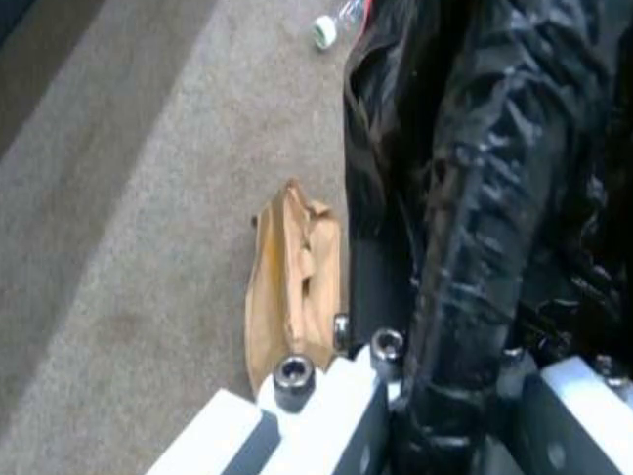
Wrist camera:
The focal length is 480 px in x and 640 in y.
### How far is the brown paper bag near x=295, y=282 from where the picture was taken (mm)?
Approximately 467 millimeters.

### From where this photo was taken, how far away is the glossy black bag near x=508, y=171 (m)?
Its depth is about 0.075 meters.

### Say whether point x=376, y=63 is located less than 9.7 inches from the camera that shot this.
Yes

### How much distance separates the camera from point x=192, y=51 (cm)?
I'd say 66.9 centimeters.

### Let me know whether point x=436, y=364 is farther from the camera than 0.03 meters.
Yes

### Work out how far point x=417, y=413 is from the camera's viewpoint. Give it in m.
It's about 0.084 meters away.

